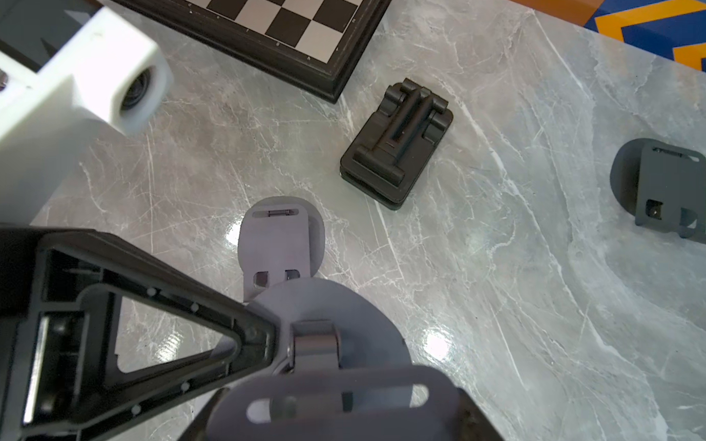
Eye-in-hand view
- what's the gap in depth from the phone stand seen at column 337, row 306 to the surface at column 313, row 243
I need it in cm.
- 17.1 cm
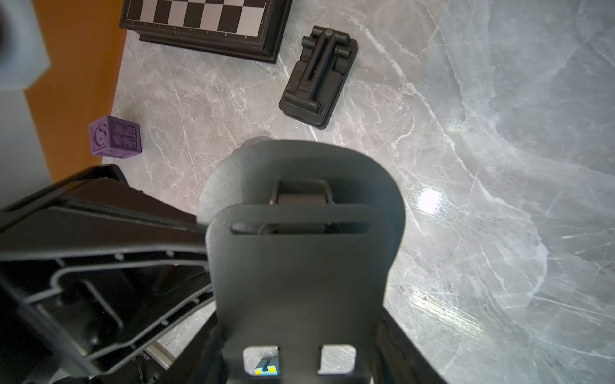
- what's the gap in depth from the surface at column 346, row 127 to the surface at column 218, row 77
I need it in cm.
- 7.3 cm
